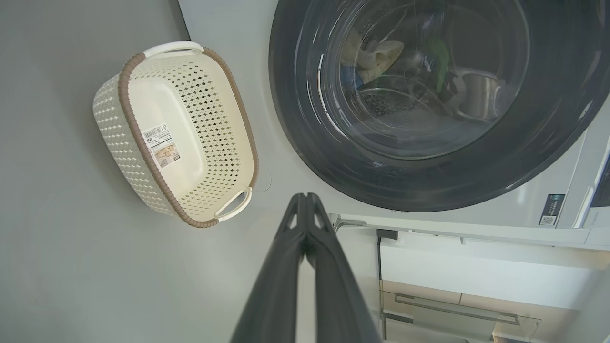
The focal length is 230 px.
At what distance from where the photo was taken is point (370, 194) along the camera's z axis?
44.5 cm
